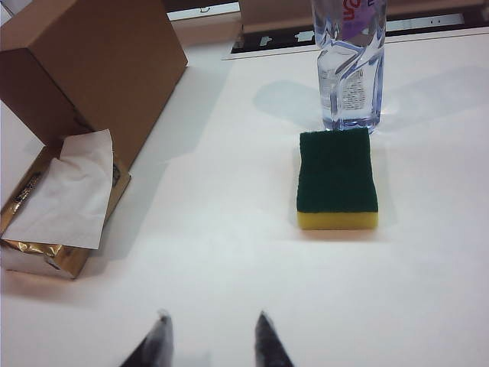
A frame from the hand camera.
| spatial distance the gold tissue pack at (65, 206) to the yellow sponge at (337, 180) | 26.4 cm |
| the yellow sponge width (real) | 6.7 cm |
| the gold tissue pack distance to camera | 34.2 cm |
